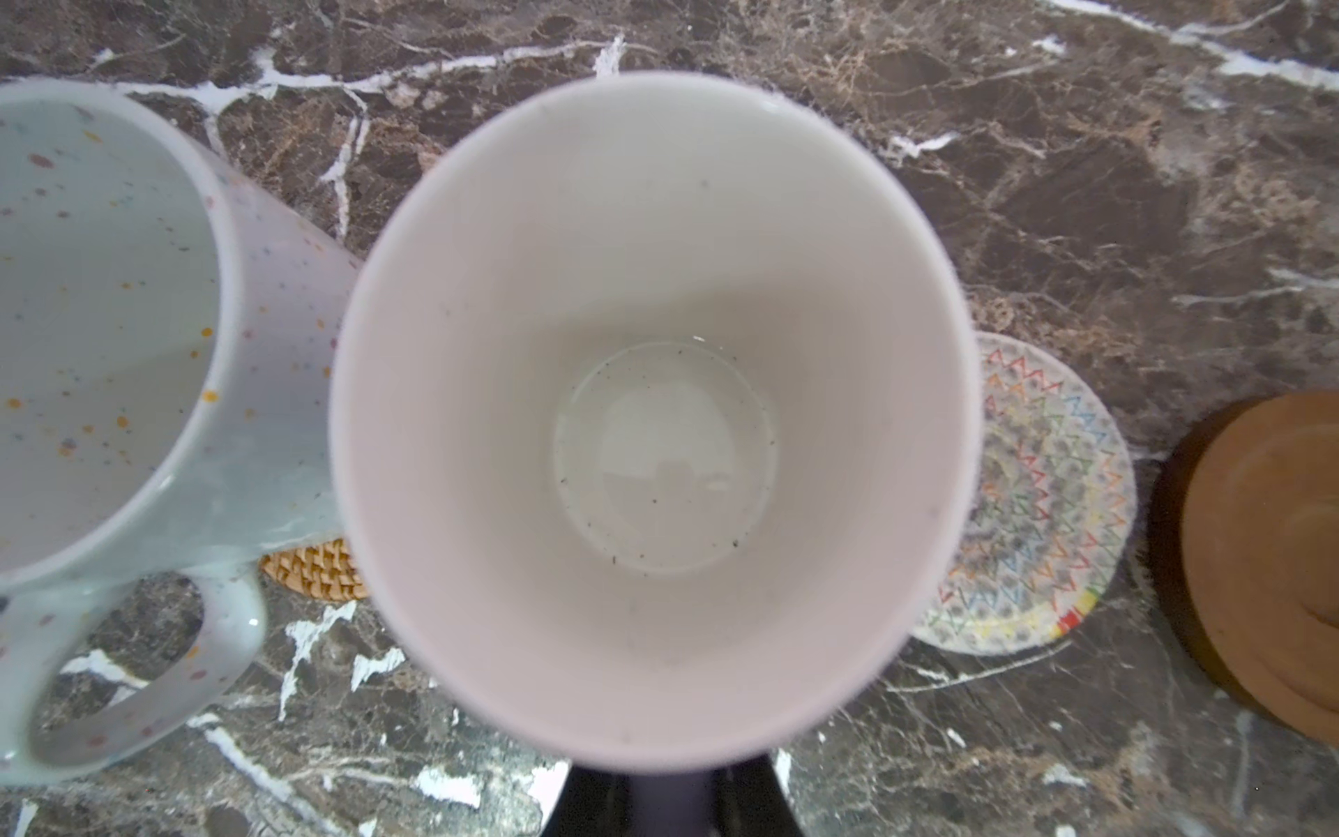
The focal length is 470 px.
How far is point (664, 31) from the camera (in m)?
0.202
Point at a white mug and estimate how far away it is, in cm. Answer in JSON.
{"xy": [174, 291], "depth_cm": 14.1}
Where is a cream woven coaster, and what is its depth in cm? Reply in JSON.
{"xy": [318, 570], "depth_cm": 17.2}
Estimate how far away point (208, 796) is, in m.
0.168
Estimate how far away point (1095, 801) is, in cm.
15.7
